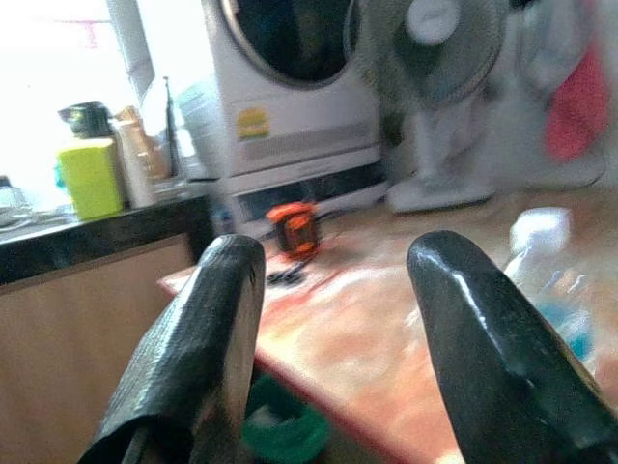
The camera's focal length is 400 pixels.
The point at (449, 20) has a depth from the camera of 33 inches.
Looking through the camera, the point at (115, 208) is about 43 inches away.
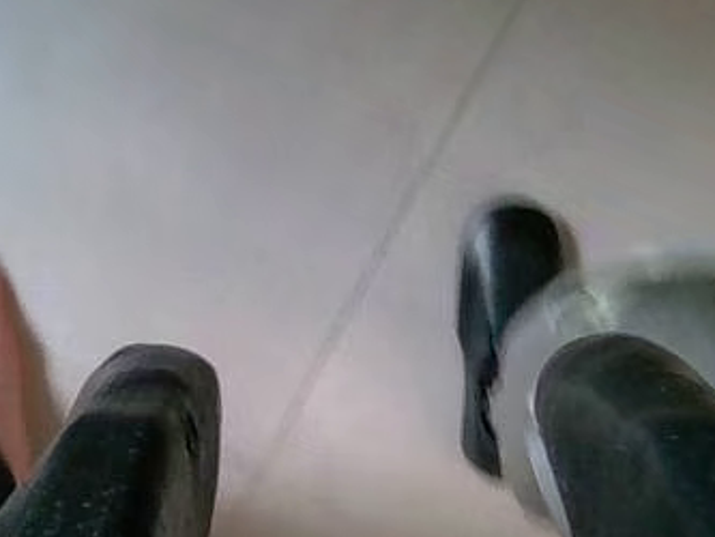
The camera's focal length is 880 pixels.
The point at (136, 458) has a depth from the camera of 3 inches.
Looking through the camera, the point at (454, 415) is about 25 inches away.
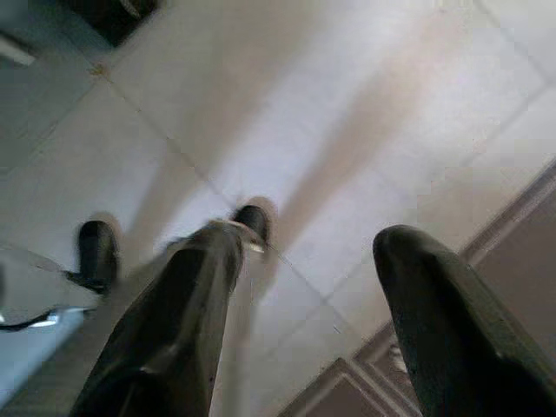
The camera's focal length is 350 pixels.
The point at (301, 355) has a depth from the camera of 27 inches.
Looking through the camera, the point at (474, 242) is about 26 inches away.
